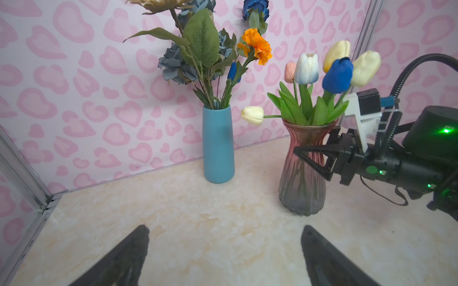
**Question:** If the end effector travels 0.3 m straight along where it's pointed, does it stop short of the pink vase seen at (301,188)?
**Answer:** no

**Question:** Estimate how far the pink vase seen at (301,188) sits to the left or right of the gripper tips.
**Answer:** right 0.179 m

